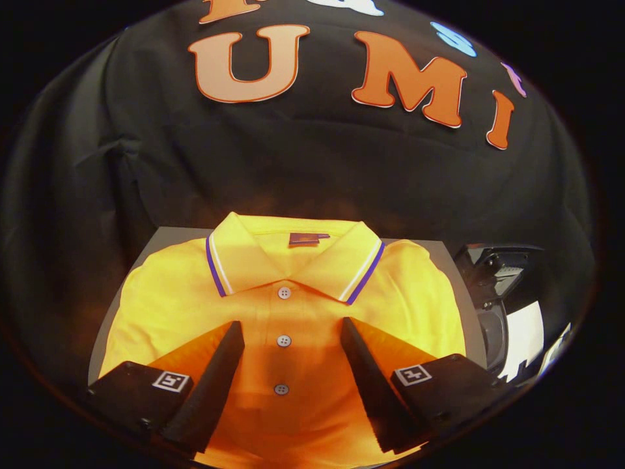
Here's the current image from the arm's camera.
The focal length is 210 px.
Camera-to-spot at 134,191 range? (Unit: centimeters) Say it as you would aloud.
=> fifty-three centimetres
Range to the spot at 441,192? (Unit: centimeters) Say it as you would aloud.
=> sixty-eight centimetres
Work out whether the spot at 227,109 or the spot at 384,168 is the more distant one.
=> the spot at 384,168
